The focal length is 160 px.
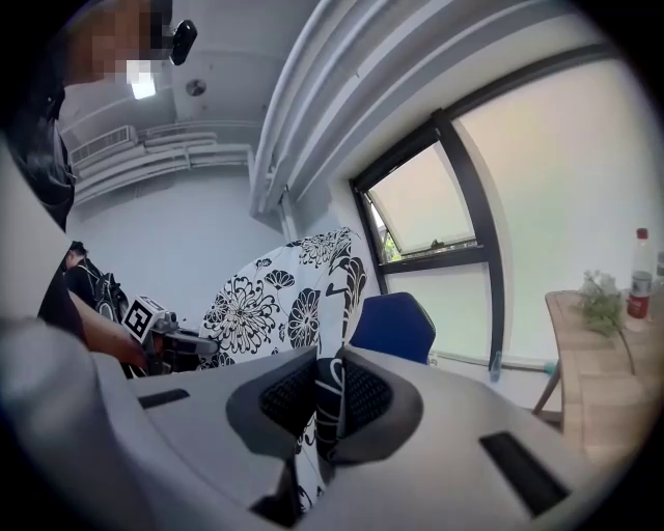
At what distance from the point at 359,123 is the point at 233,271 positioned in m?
1.611

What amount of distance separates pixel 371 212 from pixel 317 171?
21.74 inches

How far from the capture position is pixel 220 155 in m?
1.186

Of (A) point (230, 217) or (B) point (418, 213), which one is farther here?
(A) point (230, 217)

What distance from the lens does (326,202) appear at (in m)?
1.182

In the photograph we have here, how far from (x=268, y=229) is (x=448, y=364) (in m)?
1.978

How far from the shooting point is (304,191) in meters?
1.397

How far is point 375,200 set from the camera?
4.065 feet

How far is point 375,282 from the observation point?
124.2 cm

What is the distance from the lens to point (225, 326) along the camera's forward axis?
22.5cm

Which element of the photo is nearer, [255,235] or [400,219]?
[400,219]

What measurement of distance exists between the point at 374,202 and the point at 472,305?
103.6cm

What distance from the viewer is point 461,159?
1.803 ft

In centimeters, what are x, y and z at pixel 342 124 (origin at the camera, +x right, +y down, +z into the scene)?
(6.2, -88.9, 80.3)

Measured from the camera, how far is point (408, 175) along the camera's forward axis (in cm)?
93.3

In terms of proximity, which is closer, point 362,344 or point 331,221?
point 362,344

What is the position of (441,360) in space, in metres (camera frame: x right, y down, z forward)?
(0.735, 0.654, 0.839)

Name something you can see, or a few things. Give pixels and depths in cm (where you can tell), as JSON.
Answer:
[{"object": "fabric", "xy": [324, 400]}, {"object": "blue chair", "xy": [394, 326], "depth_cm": 68.1}]
